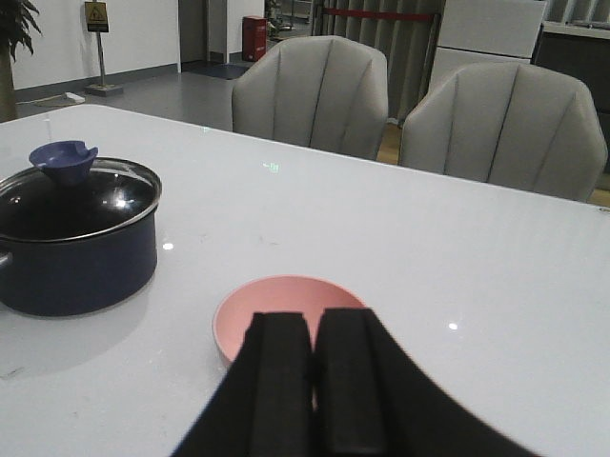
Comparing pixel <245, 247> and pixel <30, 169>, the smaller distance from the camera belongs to pixel <30, 169>.
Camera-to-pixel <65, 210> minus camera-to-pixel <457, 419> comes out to 378 millimeters.
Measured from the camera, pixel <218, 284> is 524 millimeters away.
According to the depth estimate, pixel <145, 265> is 495 millimeters from the camera.
